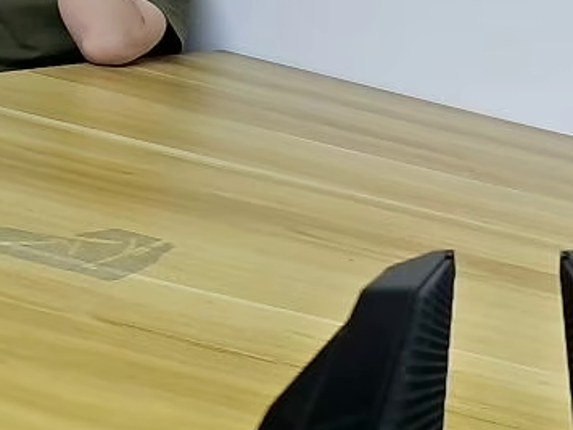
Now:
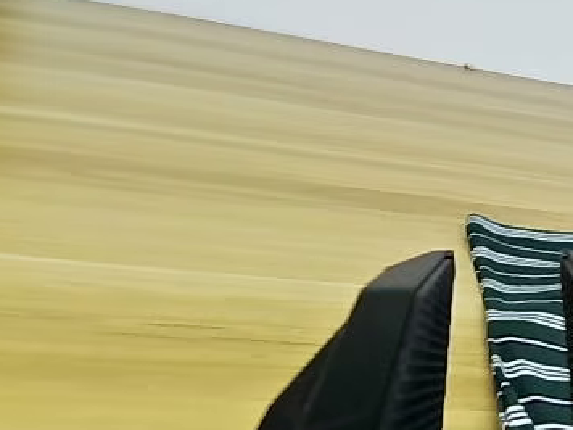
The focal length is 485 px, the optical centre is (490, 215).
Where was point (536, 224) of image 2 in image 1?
out of view
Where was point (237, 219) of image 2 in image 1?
hidden
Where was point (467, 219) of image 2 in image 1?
out of view
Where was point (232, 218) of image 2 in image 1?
hidden
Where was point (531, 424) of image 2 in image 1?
out of view
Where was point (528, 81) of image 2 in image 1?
out of view
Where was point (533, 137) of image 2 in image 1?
out of view
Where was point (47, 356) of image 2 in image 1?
hidden
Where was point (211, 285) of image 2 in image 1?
hidden
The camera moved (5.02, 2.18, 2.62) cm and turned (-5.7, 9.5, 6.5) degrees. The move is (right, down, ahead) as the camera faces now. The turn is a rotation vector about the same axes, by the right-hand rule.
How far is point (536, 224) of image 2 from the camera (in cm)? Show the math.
In image 1: out of view, so can't triangulate
Estimated depth ≈ 36.3 cm
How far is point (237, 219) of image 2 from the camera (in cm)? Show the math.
In image 1: hidden, so can't triangulate
Estimated depth ≈ 29.4 cm
